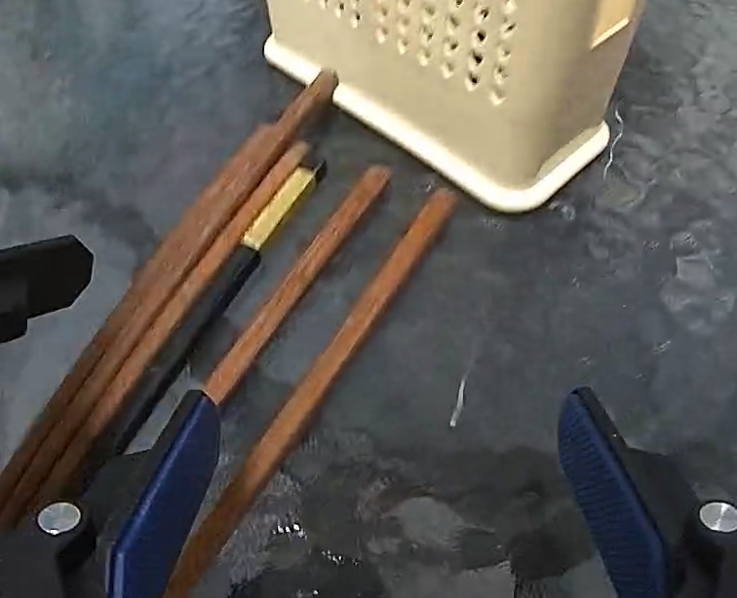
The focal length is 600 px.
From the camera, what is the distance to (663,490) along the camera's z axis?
0.08 meters

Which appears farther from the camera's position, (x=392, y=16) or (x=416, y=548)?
(x=392, y=16)

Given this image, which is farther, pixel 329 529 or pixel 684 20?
pixel 684 20

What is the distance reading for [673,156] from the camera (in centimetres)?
19.6

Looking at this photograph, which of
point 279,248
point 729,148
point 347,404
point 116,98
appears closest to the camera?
point 347,404

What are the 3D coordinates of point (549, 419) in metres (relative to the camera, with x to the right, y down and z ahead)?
(0.044, 0.030, 0.142)

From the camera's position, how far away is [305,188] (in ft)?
0.59

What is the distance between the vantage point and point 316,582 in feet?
0.40

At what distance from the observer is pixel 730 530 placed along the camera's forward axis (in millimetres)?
69

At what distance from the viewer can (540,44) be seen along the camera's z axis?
0.13 meters

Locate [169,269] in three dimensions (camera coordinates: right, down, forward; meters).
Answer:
(-0.055, -0.007, 0.159)

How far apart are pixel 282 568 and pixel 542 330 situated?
0.294 ft

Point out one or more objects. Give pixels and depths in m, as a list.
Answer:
- chopsticks [288, 292]: 0.155 m

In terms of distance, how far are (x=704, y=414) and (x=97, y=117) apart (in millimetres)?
234

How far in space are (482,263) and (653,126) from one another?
0.336 feet

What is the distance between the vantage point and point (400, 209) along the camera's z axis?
18.1 centimetres

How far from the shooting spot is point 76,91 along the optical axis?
22.5cm

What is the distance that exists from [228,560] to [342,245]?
0.298 ft
